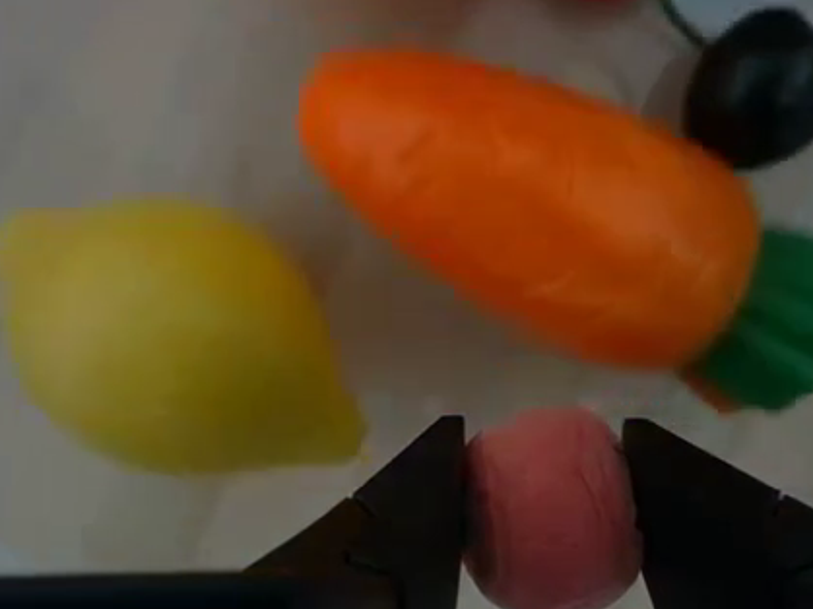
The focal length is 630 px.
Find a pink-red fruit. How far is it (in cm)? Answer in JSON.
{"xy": [544, 518], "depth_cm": 8.8}
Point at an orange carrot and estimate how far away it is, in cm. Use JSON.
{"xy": [534, 206], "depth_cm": 7.8}
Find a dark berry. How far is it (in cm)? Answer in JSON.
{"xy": [761, 88], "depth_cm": 9.1}
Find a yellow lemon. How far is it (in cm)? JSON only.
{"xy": [165, 336], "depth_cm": 8.3}
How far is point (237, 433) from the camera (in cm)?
9.1
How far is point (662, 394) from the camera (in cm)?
12.4
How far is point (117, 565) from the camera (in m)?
0.131
